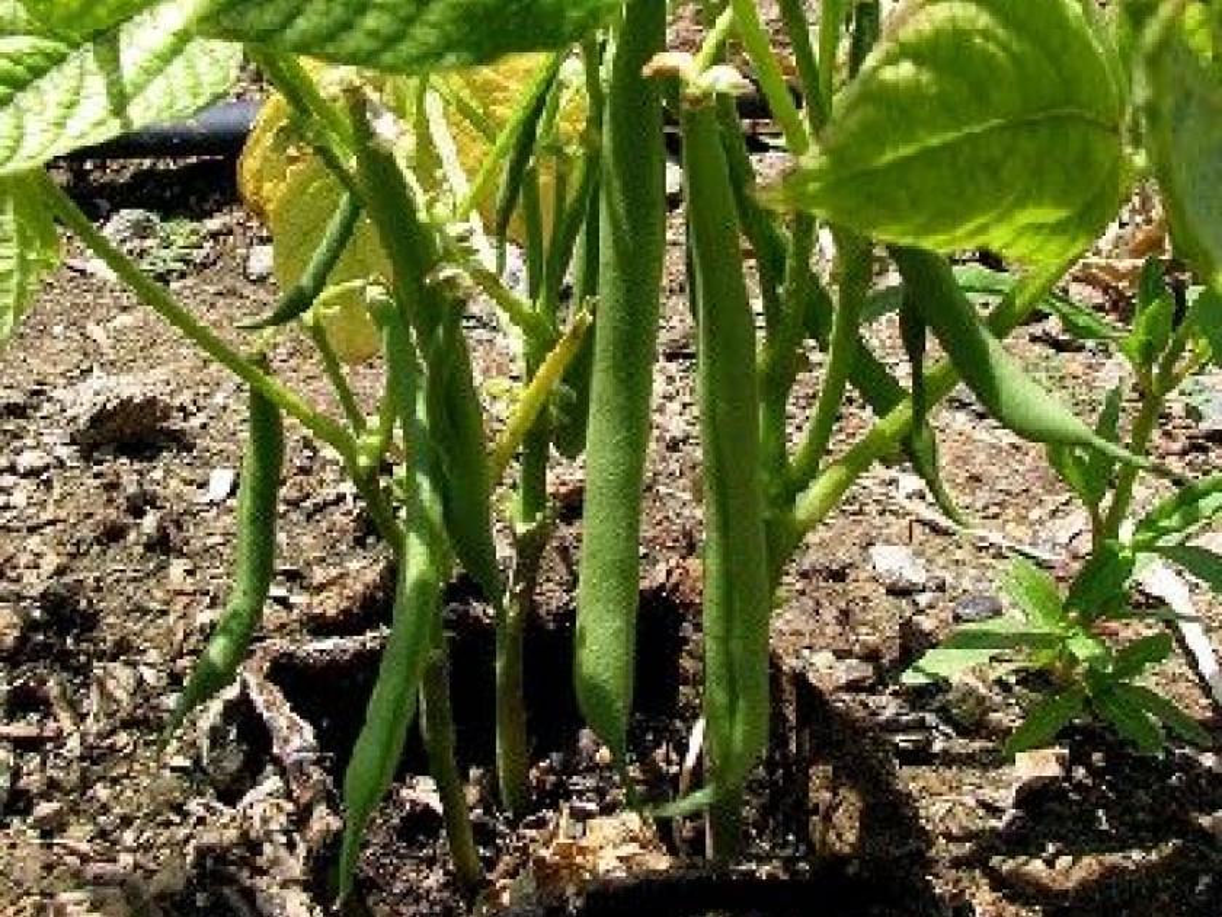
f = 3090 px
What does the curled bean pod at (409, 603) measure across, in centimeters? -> 0.7 centimeters
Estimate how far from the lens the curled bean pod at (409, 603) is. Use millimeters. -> 523 millimeters
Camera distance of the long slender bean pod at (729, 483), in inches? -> 20.3 inches
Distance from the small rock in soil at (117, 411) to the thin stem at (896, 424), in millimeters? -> 292 millimeters
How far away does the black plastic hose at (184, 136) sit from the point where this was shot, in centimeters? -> 87.7 centimeters
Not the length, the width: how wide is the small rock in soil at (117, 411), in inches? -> 0.7 inches
